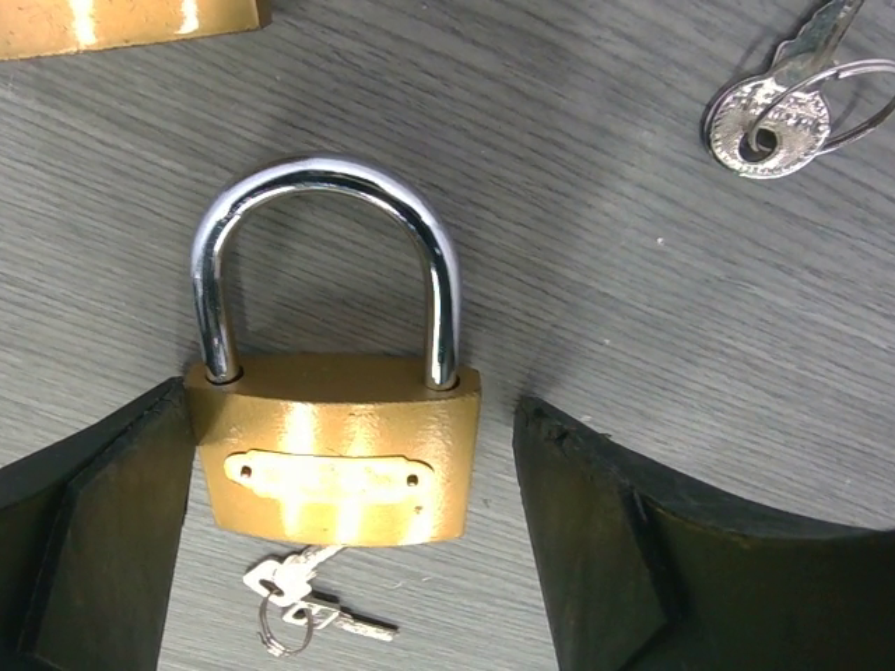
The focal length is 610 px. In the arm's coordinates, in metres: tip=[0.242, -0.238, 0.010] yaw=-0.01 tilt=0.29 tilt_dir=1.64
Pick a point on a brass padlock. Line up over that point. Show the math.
Brass padlock: pixel (336, 432)
Where the gripper would land: (361, 411)
Error right in the image ≈ -0.004 m
Error up in the image ≈ 0.009 m (measured in the arm's xy plane; from this camera angle, the point appears below the landing spot)
Image right, in the arm's axes = (cos(yaw), sin(yaw)) = (cos(-0.01), sin(-0.01)) = (1.000, -0.010)
Image up, in the arm's axes = (-sin(yaw), cos(yaw)) = (0.010, 1.000)
Move = error right × image right + error up × image up = -0.004 × (1.000, -0.010) + 0.009 × (0.010, 1.000) = (-0.004, 0.009) m
New position = tip + move = (0.242, -0.238) + (-0.004, 0.009) = (0.238, -0.229) m
Distance to move = √((-0.004)² + 0.009²) = 0.010 m
Lined up before the move (within 0.02 m)? 0.010 < 0.02, so yes
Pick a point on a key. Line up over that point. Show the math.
Key: pixel (332, 615)
Where the gripper would land: (361, 411)
Error right in the image ≈ -0.011 m
Error up in the image ≈ -0.092 m
Image right, in the arm's axes = (cos(yaw), sin(yaw)) = (cos(-0.01), sin(-0.01)) = (1.000, -0.010)
Image up, in the arm's axes = (-sin(yaw), cos(yaw)) = (0.010, 1.000)
Move = error right × image right + error up × image up = -0.011 × (1.000, -0.010) + (-0.092) × (0.010, 1.000) = (-0.012, -0.092) m
New position = tip + move = (0.242, -0.238) + (-0.012, -0.092) = (0.230, -0.330) m
Distance to move = √((-0.012)² + (-0.092)²) = 0.093 m
Lined up before the move (within 0.02 m)? 0.093 ≥ 0.02, so no
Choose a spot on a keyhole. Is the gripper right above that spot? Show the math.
Keyhole: pixel (768, 139)
Where the gripper would land: (361, 411)
Error right in the image ≈ 0.075 m
Error up in the image ≈ 0.068 m
Image right, in the arm's axes = (cos(yaw), sin(yaw)) = (cos(-0.01), sin(-0.01)) = (1.000, -0.010)
Image up, in the arm's axes = (-sin(yaw), cos(yaw)) = (0.010, 1.000)
Move = error right × image right + error up × image up = 0.075 × (1.000, -0.010) + 0.068 × (0.010, 1.000) = (0.076, 0.067) m
New position = tip + move = (0.242, -0.238) + (0.076, 0.067) = (0.318, -0.171) m
Distance to move = √(0.076² + 0.067²) = 0.101 m
Lined up (within 0.02 m)? 0.101 ≥ 0.02, so no
